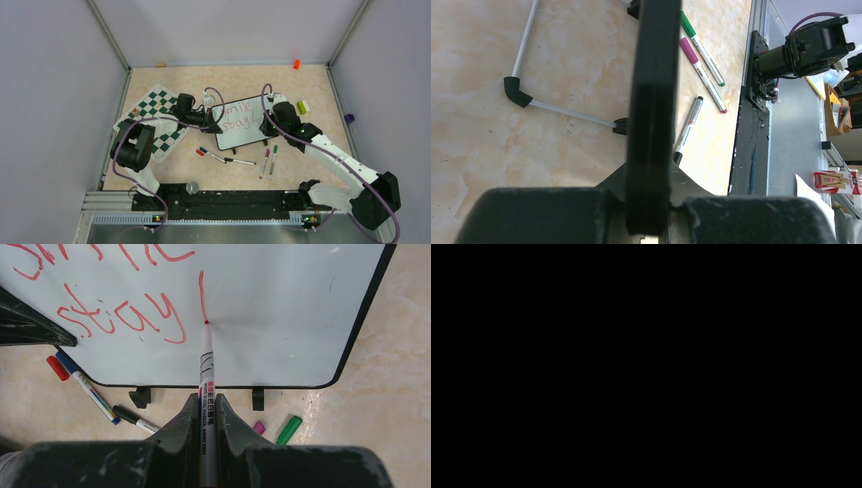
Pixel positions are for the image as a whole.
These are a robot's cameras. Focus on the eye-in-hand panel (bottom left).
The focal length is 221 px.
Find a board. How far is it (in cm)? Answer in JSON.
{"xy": [284, 320], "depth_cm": 16.8}
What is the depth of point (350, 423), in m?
0.25
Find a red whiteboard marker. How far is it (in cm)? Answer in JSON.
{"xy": [207, 371], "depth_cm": 14.0}
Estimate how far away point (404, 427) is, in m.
0.24
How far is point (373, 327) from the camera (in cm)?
24.1
